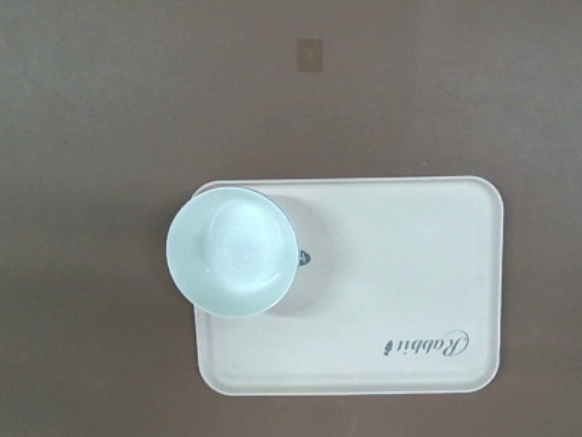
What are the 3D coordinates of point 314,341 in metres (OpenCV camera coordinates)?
(0.025, 0.126, 0.564)

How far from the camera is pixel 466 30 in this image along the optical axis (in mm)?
512

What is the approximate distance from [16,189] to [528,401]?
22.17 inches

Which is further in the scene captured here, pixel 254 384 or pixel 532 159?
pixel 254 384

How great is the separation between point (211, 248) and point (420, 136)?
0.23 m

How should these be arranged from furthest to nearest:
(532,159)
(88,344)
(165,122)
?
(88,344) → (165,122) → (532,159)

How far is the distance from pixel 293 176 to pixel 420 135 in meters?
0.13

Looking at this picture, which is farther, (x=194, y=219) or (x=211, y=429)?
(x=211, y=429)

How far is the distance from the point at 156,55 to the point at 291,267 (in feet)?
0.78

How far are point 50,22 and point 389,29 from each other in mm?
319

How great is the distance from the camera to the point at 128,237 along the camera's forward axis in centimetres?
57.7

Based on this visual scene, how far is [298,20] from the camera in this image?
531mm

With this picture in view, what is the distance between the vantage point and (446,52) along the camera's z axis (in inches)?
20.32

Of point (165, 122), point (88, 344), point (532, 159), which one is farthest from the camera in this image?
point (88, 344)

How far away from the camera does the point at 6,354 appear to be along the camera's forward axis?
1.997ft

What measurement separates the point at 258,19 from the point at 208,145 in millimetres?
127

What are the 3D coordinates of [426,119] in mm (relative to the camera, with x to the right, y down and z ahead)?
(130, -94, 526)

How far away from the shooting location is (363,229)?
21.47 inches

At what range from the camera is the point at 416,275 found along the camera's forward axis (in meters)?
0.54

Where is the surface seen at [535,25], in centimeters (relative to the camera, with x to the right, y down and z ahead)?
(22.7, -18.0, 50.3)

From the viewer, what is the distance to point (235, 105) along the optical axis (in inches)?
21.55

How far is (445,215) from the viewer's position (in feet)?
1.75

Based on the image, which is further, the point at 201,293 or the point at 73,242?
the point at 73,242
